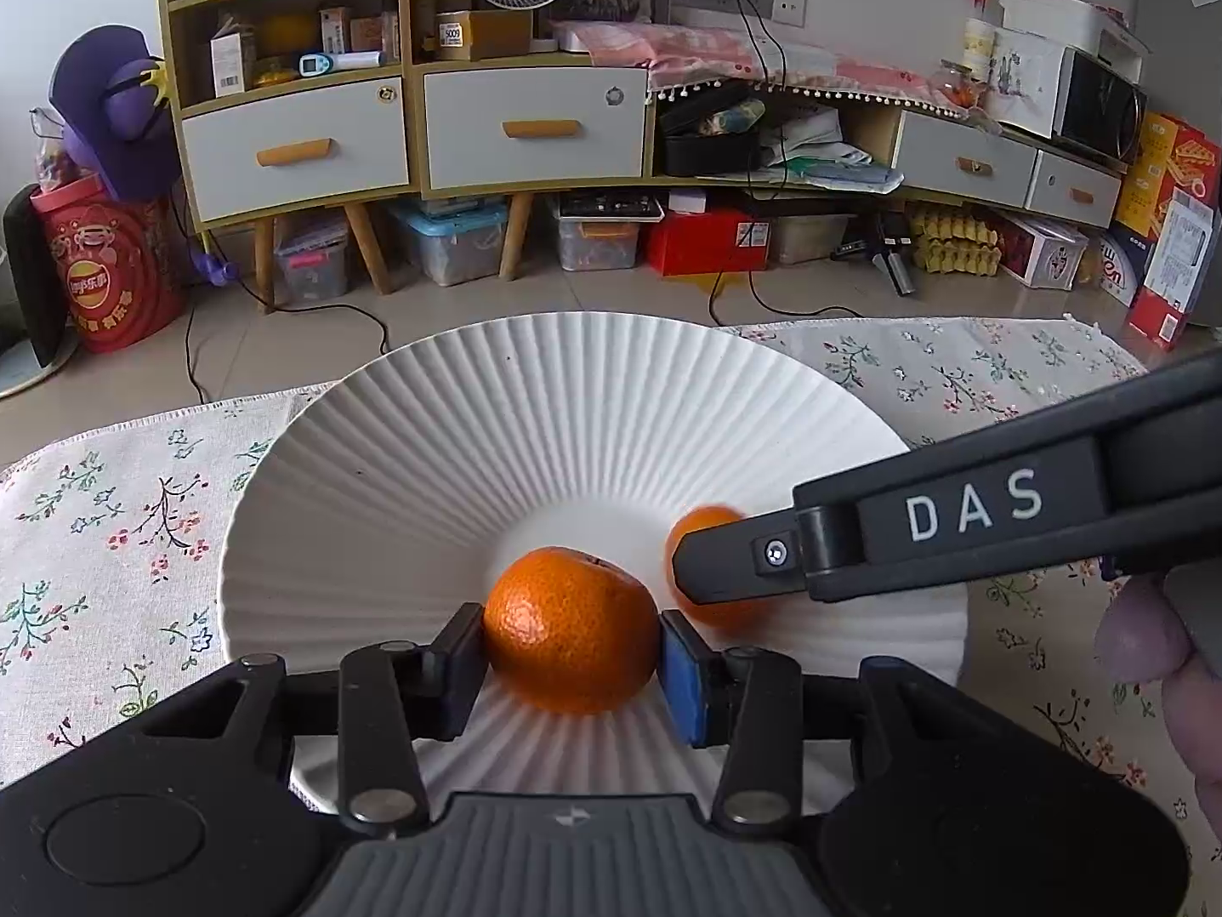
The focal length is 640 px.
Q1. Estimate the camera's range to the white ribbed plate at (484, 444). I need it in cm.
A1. 21.9 cm.

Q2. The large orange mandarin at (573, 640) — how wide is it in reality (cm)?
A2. 3.9 cm.

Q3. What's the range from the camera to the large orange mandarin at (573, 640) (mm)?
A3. 127 mm.

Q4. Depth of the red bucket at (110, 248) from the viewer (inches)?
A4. 33.0 in.

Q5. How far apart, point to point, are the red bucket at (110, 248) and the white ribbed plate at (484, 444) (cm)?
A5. 106.5 cm.

